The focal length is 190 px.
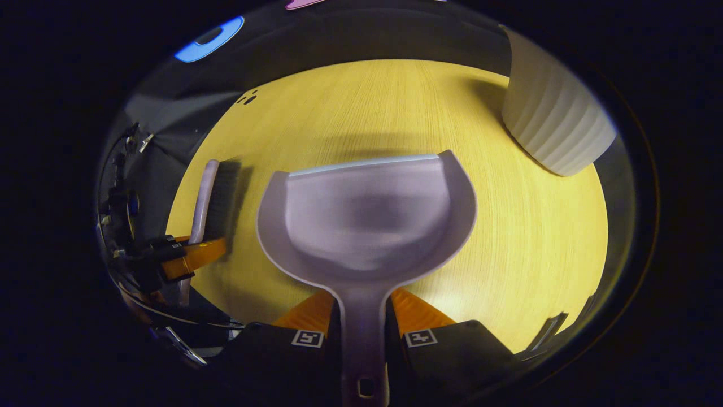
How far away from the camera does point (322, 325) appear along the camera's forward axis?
7.9 centimetres

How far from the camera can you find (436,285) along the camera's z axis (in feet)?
0.467

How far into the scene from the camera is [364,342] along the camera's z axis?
78 mm

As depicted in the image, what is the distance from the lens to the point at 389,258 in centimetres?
15.3

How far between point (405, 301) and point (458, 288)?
6.9 cm

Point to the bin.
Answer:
[556, 124]

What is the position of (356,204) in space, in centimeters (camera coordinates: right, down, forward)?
(-0.6, -0.3, 17.5)

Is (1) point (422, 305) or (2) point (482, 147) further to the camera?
(2) point (482, 147)

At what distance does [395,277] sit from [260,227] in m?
0.125

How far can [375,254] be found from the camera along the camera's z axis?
0.514 feet

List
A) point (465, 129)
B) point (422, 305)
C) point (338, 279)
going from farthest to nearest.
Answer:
1. point (465, 129)
2. point (338, 279)
3. point (422, 305)

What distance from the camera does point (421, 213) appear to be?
16.3 cm

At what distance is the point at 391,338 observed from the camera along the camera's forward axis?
67mm

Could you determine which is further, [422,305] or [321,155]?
[321,155]

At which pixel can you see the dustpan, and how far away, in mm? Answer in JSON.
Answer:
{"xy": [364, 226], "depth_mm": 168}

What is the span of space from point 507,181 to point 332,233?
0.207 meters

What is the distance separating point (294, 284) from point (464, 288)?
0.172m

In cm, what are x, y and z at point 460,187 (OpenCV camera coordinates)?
(9.0, -2.1, 14.8)

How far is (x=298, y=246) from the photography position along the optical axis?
0.538 ft
